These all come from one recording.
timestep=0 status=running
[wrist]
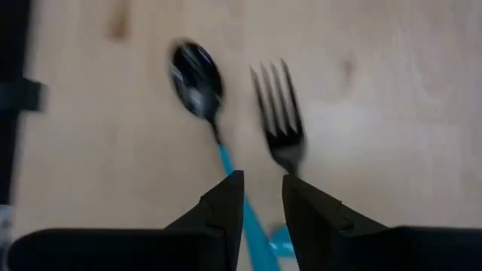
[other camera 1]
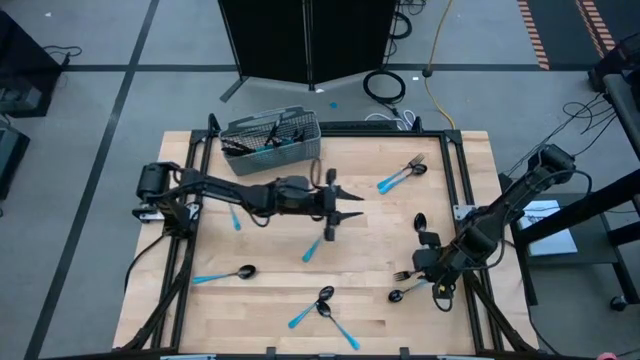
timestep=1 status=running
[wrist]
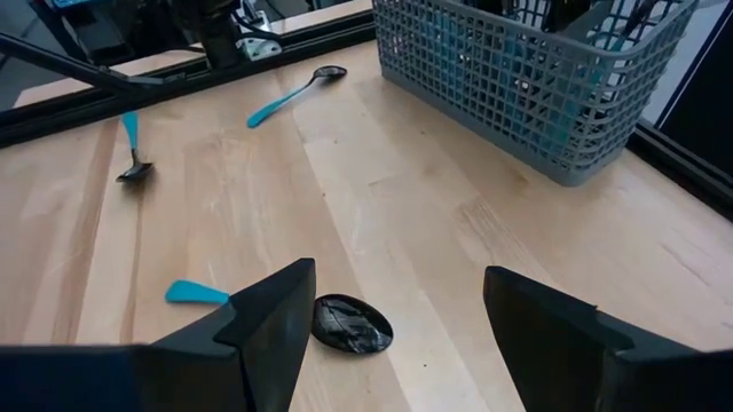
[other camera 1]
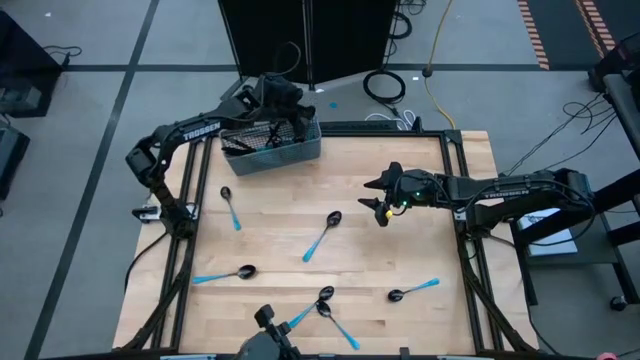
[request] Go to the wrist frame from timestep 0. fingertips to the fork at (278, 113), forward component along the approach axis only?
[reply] 2.5in.
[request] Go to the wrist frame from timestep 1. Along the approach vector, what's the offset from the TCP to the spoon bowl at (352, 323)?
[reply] 5.0in.
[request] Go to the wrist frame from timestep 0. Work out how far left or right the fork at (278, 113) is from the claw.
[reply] 0.5in right.
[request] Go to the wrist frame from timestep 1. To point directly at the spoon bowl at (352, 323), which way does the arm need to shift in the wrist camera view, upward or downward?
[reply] Down.
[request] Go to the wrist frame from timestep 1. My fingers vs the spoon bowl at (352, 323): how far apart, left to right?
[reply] 0.9in left.
